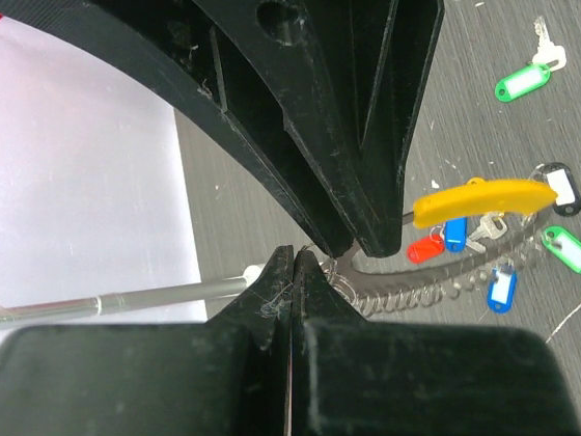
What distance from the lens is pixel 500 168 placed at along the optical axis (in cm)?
38.6

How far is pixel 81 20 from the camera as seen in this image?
0.084 metres

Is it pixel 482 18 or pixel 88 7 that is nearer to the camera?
pixel 88 7

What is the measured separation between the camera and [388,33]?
0.335ft

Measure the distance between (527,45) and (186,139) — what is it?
0.616 m

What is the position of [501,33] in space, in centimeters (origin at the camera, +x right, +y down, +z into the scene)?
(20.2, -17.6, 37.8)

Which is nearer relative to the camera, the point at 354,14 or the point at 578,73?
the point at 354,14

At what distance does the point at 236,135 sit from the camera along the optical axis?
10.8cm

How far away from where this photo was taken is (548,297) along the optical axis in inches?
14.22

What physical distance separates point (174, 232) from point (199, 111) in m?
0.733

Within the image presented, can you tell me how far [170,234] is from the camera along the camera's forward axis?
0.800m

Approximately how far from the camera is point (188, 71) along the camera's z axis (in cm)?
9.5

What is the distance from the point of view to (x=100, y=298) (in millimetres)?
465

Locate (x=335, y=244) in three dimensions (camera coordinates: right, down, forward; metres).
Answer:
(0.015, 0.008, 0.131)

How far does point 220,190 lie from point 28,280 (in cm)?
32.9

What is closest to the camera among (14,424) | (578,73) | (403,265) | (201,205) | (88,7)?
(14,424)

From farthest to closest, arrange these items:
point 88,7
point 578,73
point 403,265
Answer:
point 403,265, point 578,73, point 88,7

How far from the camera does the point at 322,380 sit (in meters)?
0.034

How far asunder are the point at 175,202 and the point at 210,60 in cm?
75.5

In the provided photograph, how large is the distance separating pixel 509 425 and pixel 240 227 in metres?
0.669

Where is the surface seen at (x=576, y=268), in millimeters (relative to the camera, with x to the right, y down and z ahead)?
(244, 43, 340)

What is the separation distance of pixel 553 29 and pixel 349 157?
0.362 m

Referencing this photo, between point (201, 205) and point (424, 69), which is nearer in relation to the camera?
point (424, 69)
